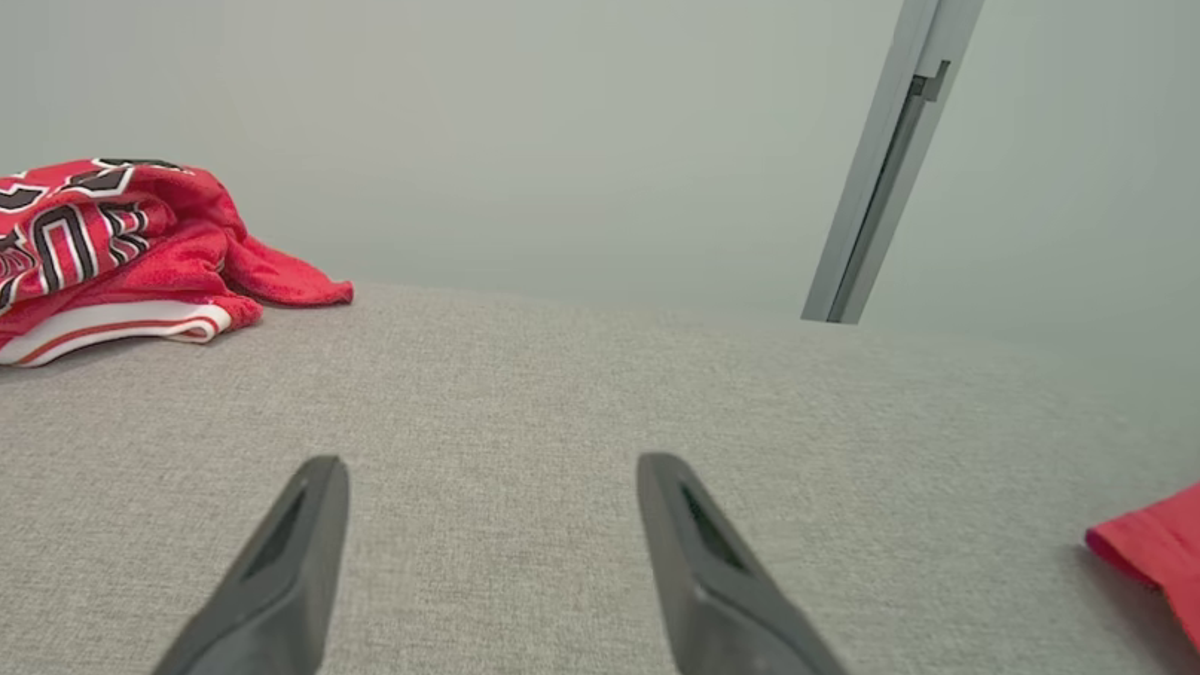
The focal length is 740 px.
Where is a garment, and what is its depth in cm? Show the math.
Position in the image: (89, 252)
Endpoints: (51, 167), (76, 348)
Apparent size = √((76 - 51)² + (348 - 167)²) = 183 px
Real size ≈ 8.6 cm
Distance = focal length × real size / apparent size = 740 × 8.6 / 183 = 34.8 cm
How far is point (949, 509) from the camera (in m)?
0.28
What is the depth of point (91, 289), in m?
0.33
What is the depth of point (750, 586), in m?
0.07
